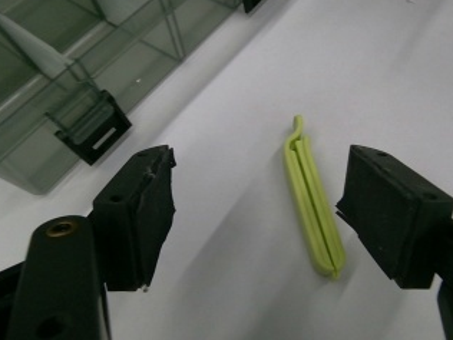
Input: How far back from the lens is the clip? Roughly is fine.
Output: 0.12 metres
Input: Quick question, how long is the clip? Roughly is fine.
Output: 0.06 metres
